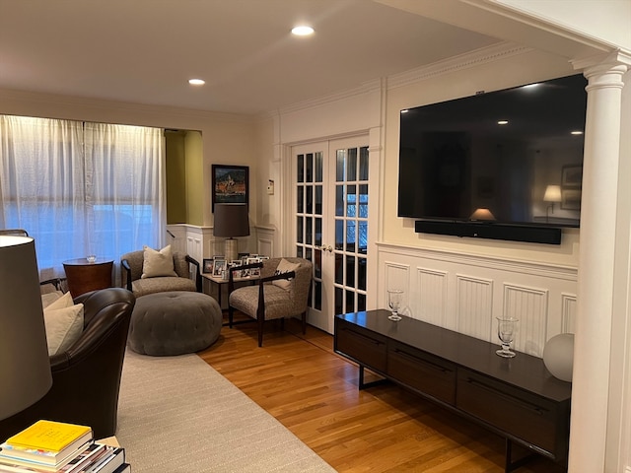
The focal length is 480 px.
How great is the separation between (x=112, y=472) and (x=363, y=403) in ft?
7.27

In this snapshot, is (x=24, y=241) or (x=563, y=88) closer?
(x=24, y=241)

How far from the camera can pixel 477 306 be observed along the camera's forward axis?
326 centimetres

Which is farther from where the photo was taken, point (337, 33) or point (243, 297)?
point (243, 297)

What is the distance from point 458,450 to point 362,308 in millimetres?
1883

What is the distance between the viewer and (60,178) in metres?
5.23

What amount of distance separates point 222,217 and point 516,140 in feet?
11.2

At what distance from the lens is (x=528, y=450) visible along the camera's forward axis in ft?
9.12

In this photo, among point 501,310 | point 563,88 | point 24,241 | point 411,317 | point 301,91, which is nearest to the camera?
point 24,241

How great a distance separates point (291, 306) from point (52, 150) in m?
3.09

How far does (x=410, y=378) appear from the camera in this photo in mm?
3088

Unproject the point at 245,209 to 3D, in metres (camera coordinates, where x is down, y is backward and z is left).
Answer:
(-0.31, -5.54, 0.81)

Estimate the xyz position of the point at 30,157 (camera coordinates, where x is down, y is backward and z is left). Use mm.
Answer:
(-837, -5051, 3010)

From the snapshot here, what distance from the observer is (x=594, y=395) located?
2148 mm

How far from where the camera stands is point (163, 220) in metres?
5.93

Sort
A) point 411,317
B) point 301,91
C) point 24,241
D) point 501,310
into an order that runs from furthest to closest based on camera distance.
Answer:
point 301,91 > point 411,317 > point 501,310 > point 24,241

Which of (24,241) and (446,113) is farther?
(446,113)

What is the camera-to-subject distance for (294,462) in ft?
8.61

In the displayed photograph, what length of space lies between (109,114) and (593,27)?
15.3ft

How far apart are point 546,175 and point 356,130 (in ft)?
6.51

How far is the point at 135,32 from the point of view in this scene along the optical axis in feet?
9.53

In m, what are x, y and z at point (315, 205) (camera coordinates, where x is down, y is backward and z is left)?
(-0.33, -5.16, -0.01)

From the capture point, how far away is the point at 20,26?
2.84m
